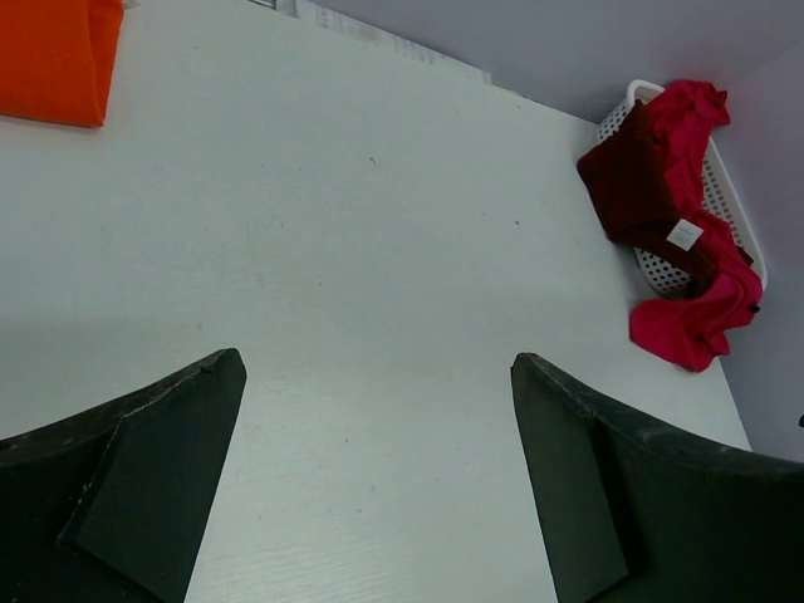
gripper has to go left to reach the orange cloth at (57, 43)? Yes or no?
Yes.
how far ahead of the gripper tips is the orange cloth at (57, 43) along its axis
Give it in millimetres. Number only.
285
